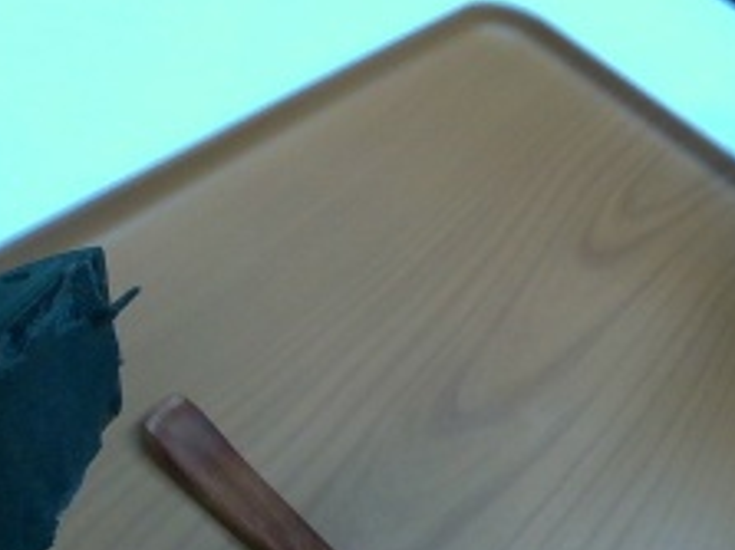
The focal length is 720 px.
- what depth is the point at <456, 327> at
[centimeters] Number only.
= 23.9
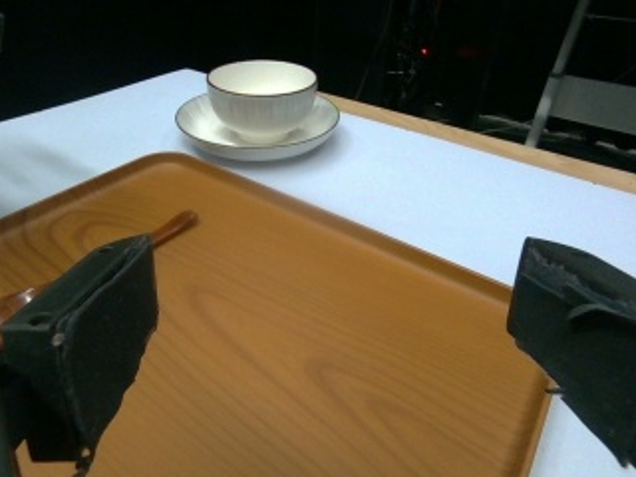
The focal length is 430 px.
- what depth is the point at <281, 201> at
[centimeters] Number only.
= 36.9
